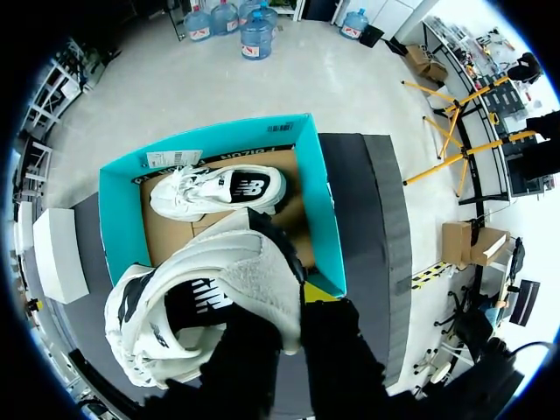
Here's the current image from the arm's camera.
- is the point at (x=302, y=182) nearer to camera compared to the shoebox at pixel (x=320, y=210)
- no
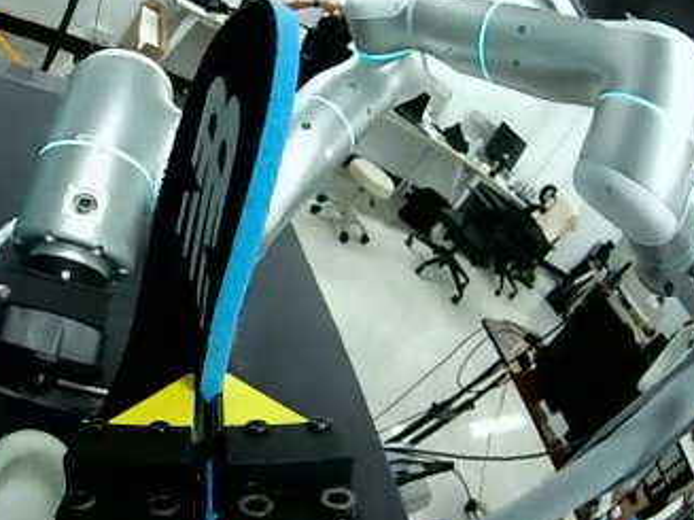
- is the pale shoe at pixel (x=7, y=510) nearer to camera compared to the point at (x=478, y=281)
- yes
